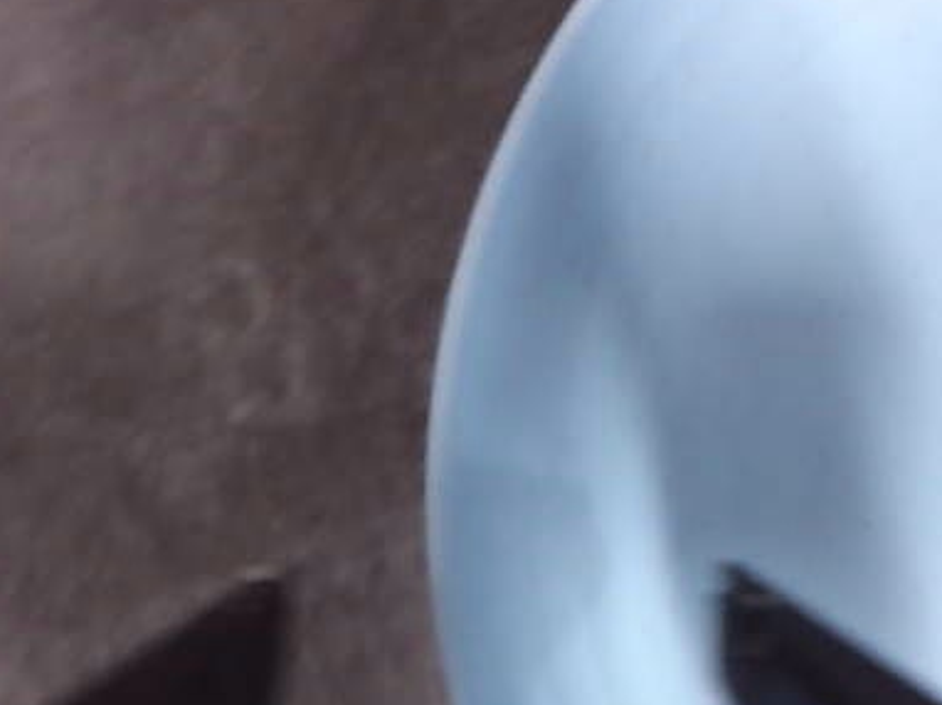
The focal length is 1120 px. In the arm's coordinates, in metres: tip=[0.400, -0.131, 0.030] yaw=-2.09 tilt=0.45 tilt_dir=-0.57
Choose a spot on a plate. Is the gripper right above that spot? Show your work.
Plate: at (876, 279)
Spot straight below the gripper: (500, 599)
Offset right in the picture ~ 0.052 m
Offset up in the picture ~ 0.042 m
Picture right, in the arm's axes = (cos(yaw), sin(yaw)) = (cos(-2.09), sin(-2.09)) = (-0.496, -0.868)
Picture up, in the arm's axes = (-sin(yaw), cos(yaw)) = (0.868, -0.496)
Move = offset right * picture right + offset up * picture up = 0.052 * (-0.496, -0.868) + 0.042 * (0.868, -0.496) = (0.011, -0.066) m
New position = tip + move = (0.400, -0.131) + (0.011, -0.066) = (0.411, -0.197) m
Length of the move = sqrt(0.011**2 + (-0.066)**2) = 0.067 m
Lined up (within 0.02 m)? 0.067 >= 0.02, so no
